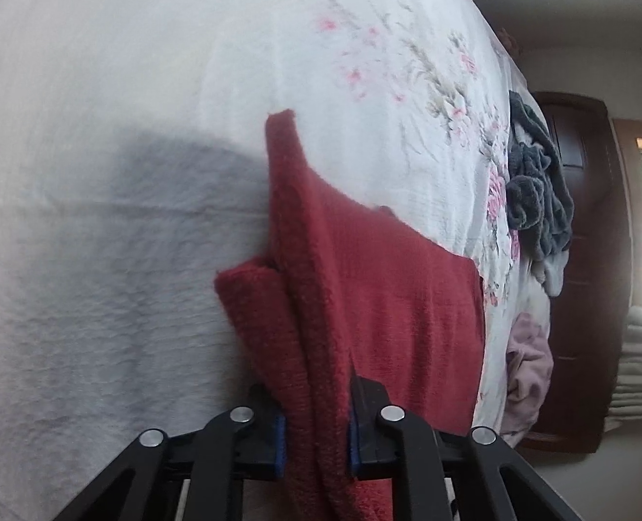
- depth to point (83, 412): 8.4 centimetres
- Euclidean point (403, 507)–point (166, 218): 13.8 centimetres
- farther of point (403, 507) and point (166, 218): Point (166, 218)
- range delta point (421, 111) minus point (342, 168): 11.6 centimetres
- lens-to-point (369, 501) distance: 7.3 centimetres
